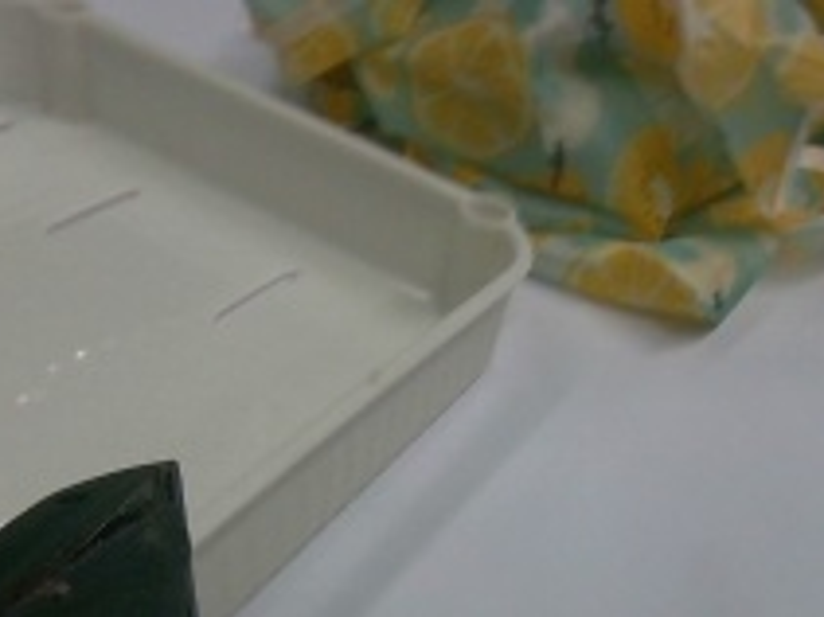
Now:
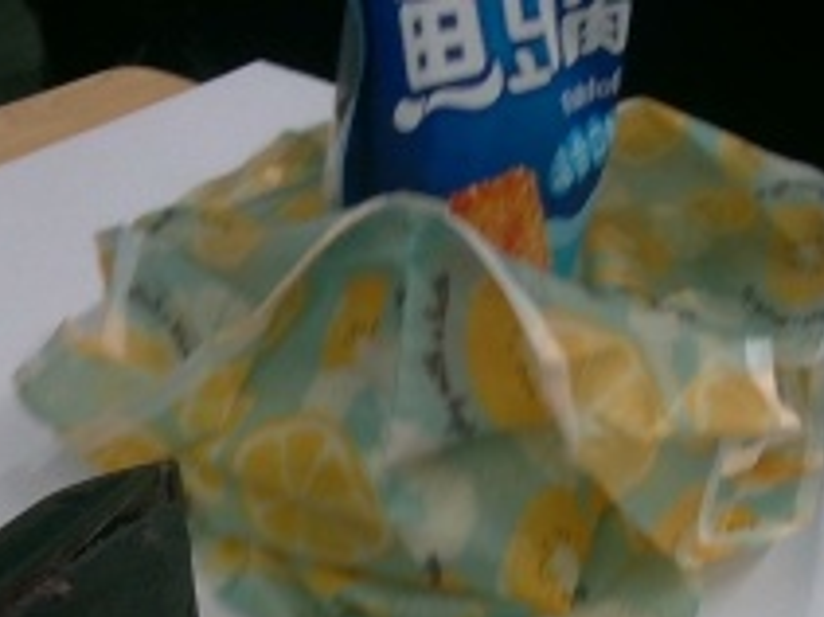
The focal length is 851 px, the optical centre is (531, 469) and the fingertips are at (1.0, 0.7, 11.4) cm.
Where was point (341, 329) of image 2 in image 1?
out of view
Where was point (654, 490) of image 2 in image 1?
[749, 112]
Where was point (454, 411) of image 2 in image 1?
[597, 8]
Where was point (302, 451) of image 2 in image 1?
[469, 37]
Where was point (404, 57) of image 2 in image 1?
out of view
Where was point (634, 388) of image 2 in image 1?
[745, 9]
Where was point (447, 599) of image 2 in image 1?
[562, 203]
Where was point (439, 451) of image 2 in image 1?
[580, 43]
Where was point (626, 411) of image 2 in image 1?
[736, 22]
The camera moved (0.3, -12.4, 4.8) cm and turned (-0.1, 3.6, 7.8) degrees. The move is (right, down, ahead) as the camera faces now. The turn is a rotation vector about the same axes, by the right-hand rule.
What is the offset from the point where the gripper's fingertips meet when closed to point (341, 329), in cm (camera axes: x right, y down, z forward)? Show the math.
Same point in image 1: out of view, so can't triangulate
Estimated depth: about 20.7 cm
Right of the camera = (x - centre x) * depth / focal length = (341 - 531) * 20.7 / 851 = -4.6 cm
Down from the camera = (y - centre y) * depth / focal length = (329 - 469) * 20.7 / 851 = -3.4 cm
Offset = (right, down, depth) - fingertips = (-4.6, -3.4, 20.7) - (1.0, 0.7, 11.4) = (-5.6, -4.1, 9.3) cm
Between the fingers? no
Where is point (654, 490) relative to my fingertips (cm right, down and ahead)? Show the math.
Same point in image 1: (749, 112)
Lens distortion: small
Corrected for the turn = (749, 112) rotated by (0.1, -3.6, -7.8) degrees = (643, 92)
Shift in y = 92 - 490 = -398 px
Pixels from centre = 92 - 469 = -377 px
Depth = (focal length * move down - pixels from centre * move ahead) / shift = (851 * (-12.4) - (-377) * 4.8) / (-398) = (-10552.4 - (-1809.6)) / (-398) = -8742.8 / (-398) = 22.0 cm
Right of the camera = (x - centre x) * depth / focal length = (654 - 531) * 22.0 / 851 = 3.2 cm
Down from the camera = (y - centre y) * depth / focal length = (490 - 469) * 22.0 / 851 = 0.5 cm
Offset = (right, down, depth) - fingertips = (3.2, 0.5, 22.0) - (1.0, 0.7, 11.4) = (2.2, -0.2, 10.6) cm
Between the fingers? no
